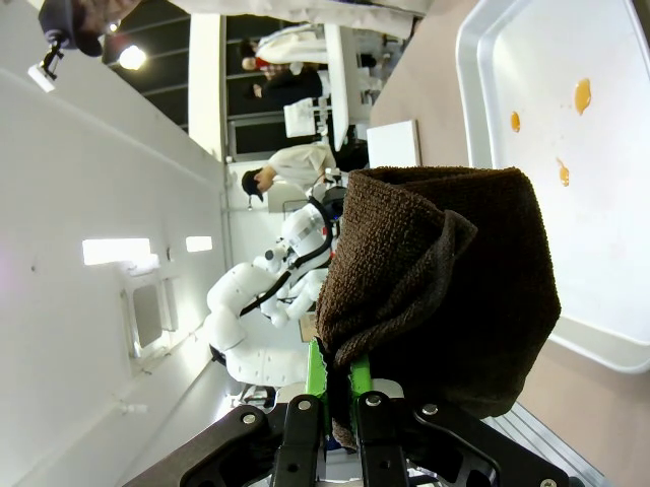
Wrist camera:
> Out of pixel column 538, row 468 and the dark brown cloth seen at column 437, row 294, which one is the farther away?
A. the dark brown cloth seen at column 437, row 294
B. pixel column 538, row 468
A.
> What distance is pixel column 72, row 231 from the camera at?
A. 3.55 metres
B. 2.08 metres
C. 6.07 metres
B.
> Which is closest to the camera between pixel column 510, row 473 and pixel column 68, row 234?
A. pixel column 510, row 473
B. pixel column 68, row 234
A.
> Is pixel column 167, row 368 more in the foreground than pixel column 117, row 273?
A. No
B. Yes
A.
